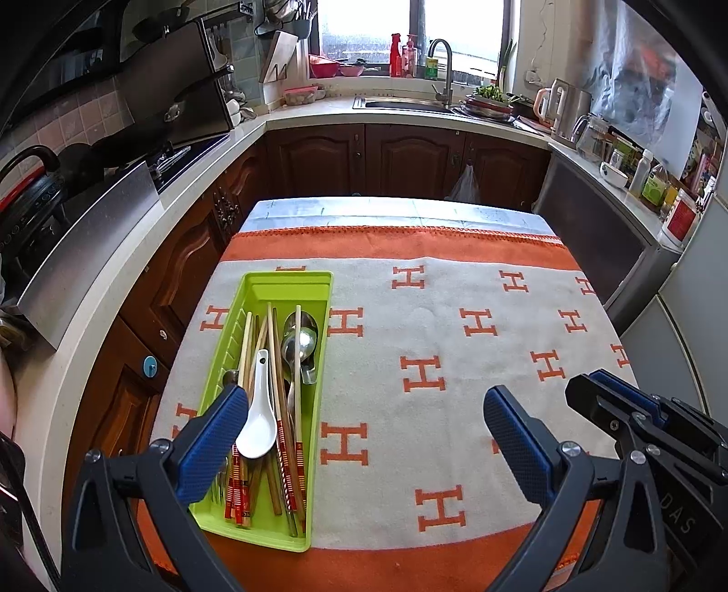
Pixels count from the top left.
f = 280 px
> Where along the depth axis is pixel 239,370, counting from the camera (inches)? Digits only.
11.5
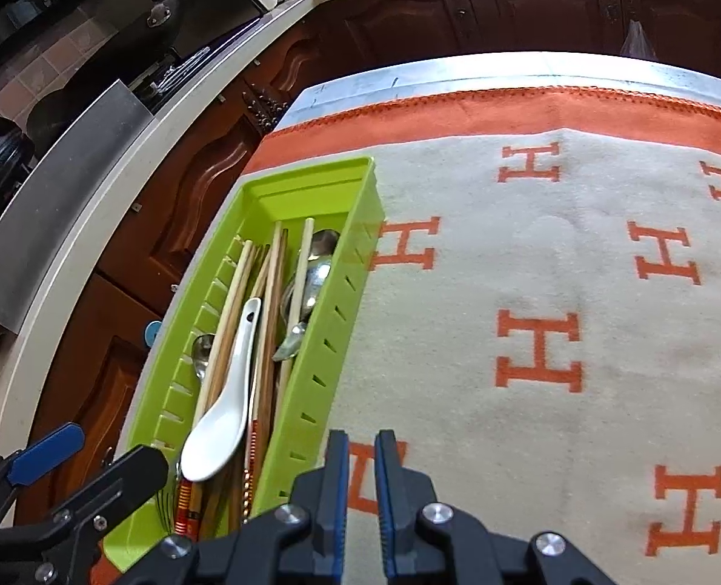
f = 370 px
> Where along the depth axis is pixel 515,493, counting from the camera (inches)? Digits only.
5.5
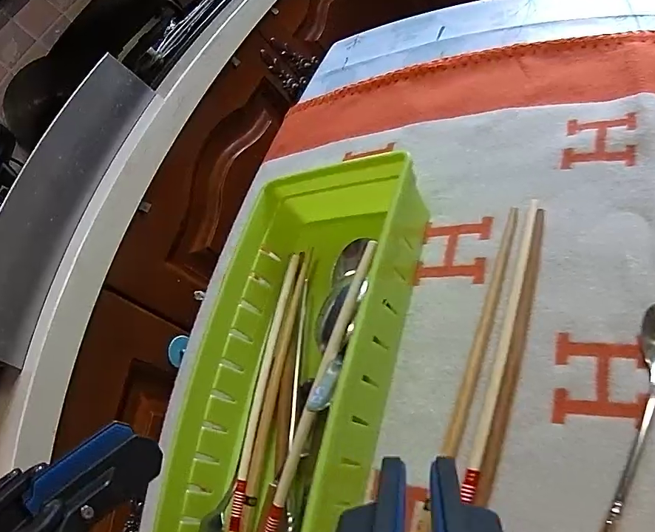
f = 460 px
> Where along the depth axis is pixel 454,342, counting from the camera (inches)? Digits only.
8.7
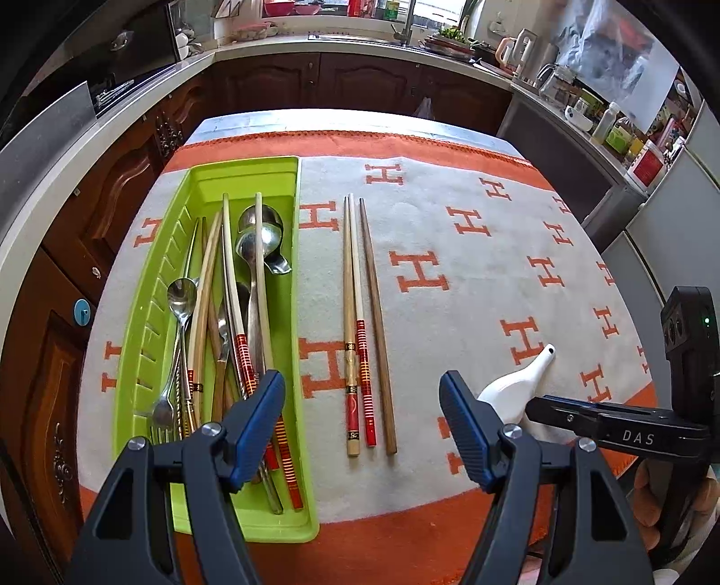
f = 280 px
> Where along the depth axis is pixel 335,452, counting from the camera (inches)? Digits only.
6.2
